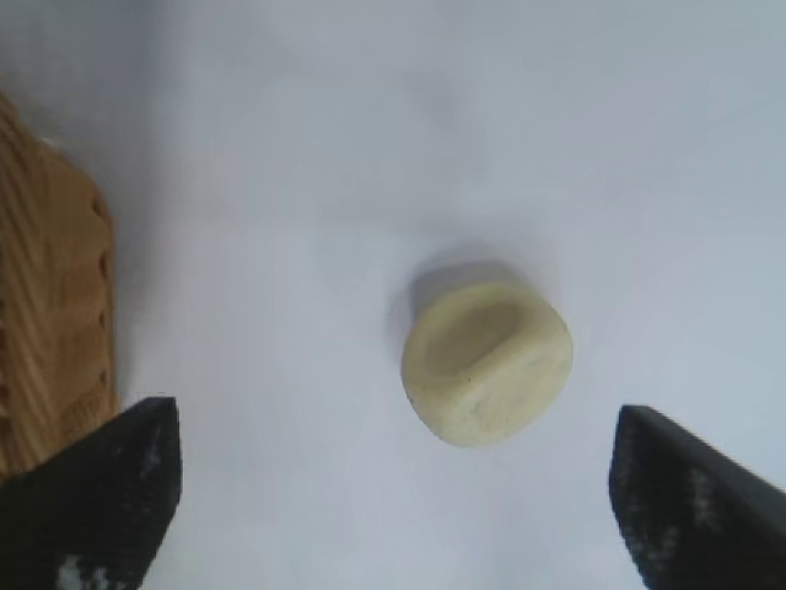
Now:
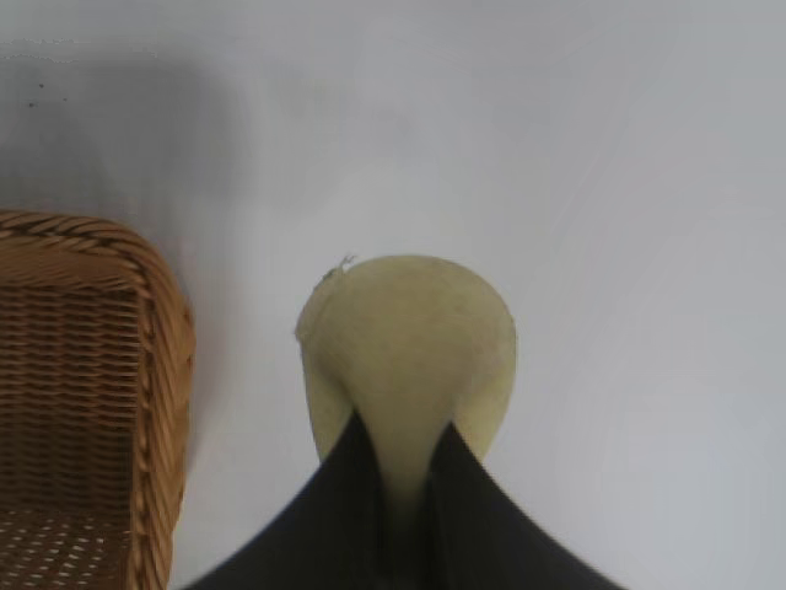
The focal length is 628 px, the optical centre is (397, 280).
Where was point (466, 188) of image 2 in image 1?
out of view
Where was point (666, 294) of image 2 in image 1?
[762, 132]
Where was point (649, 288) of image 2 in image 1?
[738, 124]
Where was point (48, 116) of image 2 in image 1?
out of view
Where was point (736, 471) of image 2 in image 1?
out of view
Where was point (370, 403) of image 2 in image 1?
moved
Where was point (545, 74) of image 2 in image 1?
out of view
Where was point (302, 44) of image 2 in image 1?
out of view
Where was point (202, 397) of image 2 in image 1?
[127, 309]
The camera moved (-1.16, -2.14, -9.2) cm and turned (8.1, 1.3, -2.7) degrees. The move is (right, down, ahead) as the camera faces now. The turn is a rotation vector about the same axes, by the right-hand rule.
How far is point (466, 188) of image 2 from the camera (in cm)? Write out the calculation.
In image 1: out of view, so can't triangulate
Estimated depth ~ 33.8 cm
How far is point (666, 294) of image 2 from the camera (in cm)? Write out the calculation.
In image 1: (762, 132)
Lens distortion: small
With the camera's turn undone = (762, 132) rotated by (-8.1, -1.3, 2.7) degrees = (740, 241)
Parallax in x = 740 - 666 = 74 px
Pixels from centre = 740 - 397 = 343 px
Depth = (focal length * move right - pixels from centre * move ahead) / parallax = (628 * (-1.16) - 343 * (-9.2)) / 74 = (-728.48 - (-3155.6)) / 74 = 2427.12 / 74 = 32.8 cm
